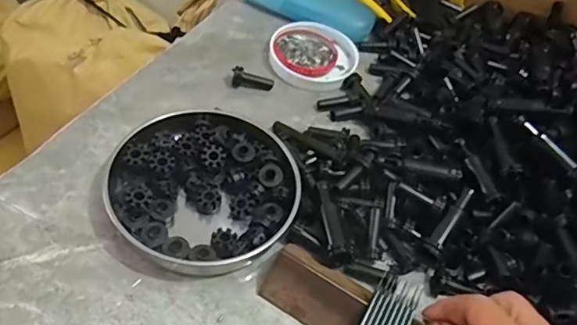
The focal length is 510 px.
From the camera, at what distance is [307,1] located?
21.55 inches

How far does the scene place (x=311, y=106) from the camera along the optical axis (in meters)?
0.479

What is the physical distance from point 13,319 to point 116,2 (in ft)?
2.095

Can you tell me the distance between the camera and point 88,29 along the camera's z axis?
0.824 m

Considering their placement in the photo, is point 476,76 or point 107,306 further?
point 476,76

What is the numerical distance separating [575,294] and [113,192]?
33.9 cm

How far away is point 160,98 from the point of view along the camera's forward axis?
1.485 ft

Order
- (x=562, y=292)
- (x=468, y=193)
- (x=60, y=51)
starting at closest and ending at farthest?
(x=562, y=292), (x=468, y=193), (x=60, y=51)

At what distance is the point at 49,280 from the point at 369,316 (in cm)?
21.2

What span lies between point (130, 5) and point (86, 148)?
53.0 centimetres

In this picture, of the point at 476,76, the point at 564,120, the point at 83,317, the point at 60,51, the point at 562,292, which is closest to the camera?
the point at 83,317

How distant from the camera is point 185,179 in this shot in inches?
15.26

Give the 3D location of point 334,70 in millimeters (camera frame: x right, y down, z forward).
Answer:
(46, -92, 509)

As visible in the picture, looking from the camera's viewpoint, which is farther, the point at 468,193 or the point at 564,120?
the point at 564,120

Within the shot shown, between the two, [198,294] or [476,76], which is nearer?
[198,294]

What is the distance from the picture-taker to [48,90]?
0.848m

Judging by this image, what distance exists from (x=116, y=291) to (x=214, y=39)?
285 millimetres

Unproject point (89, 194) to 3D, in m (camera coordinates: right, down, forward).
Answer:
(-0.150, 0.024, 0.382)

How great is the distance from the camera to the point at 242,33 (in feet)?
1.751

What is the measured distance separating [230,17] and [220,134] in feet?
0.656

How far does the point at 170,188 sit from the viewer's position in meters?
0.376

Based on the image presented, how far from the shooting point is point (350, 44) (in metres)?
0.529

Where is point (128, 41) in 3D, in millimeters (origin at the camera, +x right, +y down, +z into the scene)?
(-249, -188, 791)
